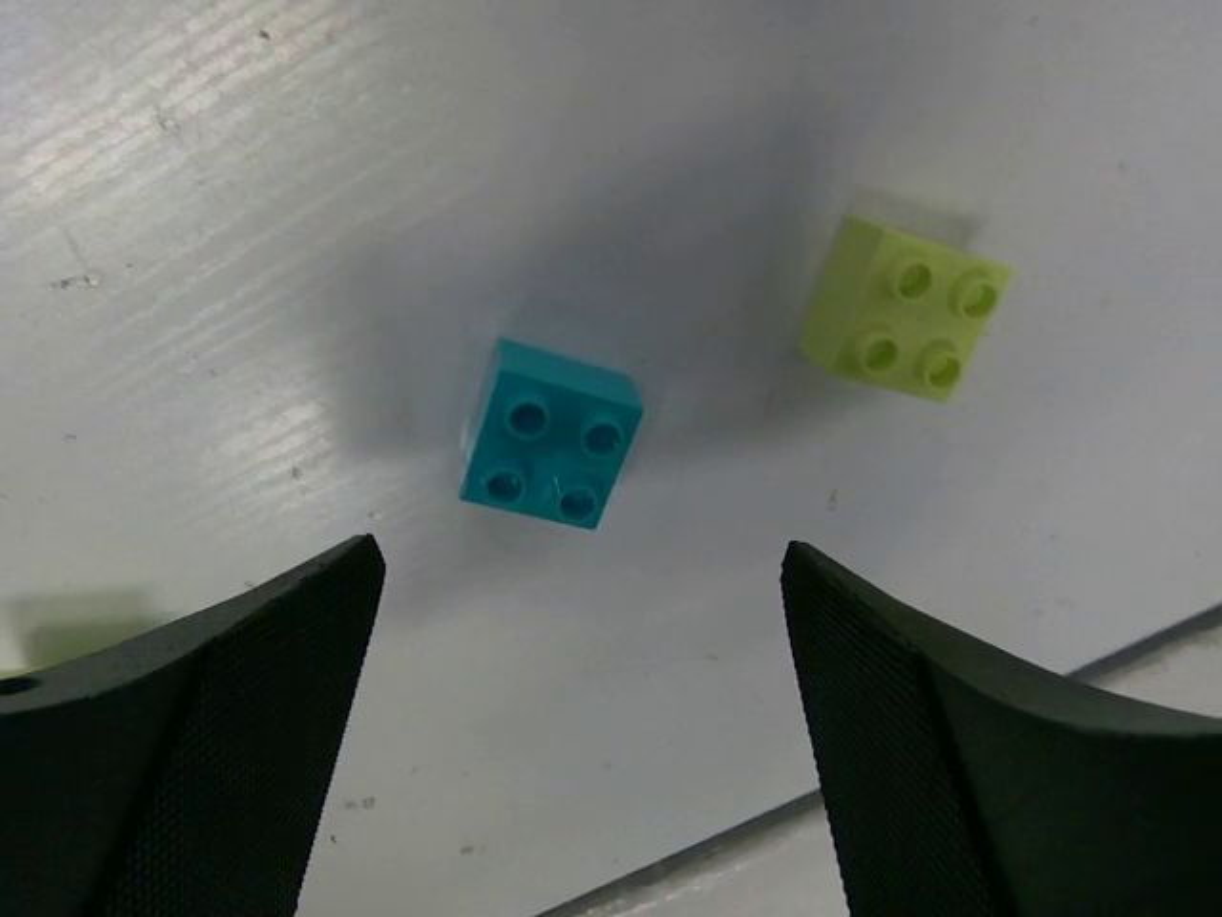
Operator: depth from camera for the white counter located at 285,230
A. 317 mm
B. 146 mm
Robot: B
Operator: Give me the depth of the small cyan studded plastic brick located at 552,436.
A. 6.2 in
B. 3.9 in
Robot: A
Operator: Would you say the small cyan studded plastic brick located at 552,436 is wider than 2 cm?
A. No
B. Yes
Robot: B
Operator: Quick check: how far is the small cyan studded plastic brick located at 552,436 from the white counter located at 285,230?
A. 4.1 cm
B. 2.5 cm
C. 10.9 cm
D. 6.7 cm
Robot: D
